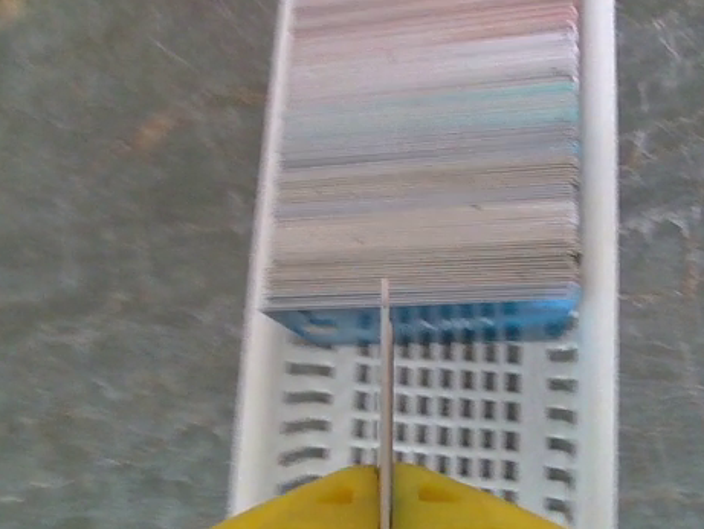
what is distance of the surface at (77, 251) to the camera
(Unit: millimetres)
260 mm
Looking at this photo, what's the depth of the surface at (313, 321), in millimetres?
179 mm
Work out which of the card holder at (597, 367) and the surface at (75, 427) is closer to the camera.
The card holder at (597, 367)
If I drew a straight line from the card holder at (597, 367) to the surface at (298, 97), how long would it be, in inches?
4.5 in
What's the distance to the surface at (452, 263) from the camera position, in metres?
0.157 m
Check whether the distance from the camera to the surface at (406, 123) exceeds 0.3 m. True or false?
False
